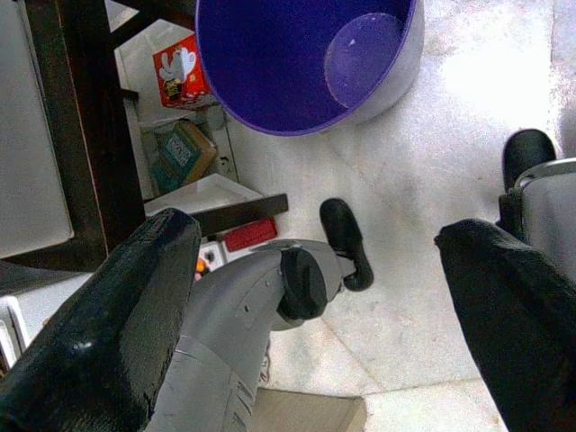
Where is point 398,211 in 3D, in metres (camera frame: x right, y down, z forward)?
(0.197, -0.003, 0.649)

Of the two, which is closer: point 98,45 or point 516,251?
point 516,251

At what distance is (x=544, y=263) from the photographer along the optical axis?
72mm

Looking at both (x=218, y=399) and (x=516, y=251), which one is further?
(x=218, y=399)

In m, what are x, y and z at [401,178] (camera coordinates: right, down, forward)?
(0.200, -0.059, 0.637)

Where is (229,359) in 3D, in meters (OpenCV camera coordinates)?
(-0.038, 0.098, 0.246)

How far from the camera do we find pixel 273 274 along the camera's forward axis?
34.6 cm

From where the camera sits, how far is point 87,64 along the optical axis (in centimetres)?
42.1

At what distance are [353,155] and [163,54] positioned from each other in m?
0.425

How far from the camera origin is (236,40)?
488 millimetres

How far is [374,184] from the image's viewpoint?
0.659 m

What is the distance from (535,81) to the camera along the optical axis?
53.4 cm

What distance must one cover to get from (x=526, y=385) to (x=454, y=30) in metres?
0.630

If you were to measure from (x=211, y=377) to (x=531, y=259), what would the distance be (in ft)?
0.662

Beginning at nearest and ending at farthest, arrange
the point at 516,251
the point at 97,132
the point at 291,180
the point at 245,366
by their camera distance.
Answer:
the point at 516,251 → the point at 245,366 → the point at 97,132 → the point at 291,180

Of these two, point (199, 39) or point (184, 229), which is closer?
point (184, 229)

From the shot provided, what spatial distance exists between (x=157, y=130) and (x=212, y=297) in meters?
0.656

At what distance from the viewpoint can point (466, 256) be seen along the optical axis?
0.291 ft

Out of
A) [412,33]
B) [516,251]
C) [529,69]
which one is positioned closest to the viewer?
[516,251]

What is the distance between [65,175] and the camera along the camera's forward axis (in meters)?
0.435

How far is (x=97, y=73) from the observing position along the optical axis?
17.03 inches

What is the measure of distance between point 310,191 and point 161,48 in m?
0.474

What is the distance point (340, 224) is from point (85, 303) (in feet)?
2.056
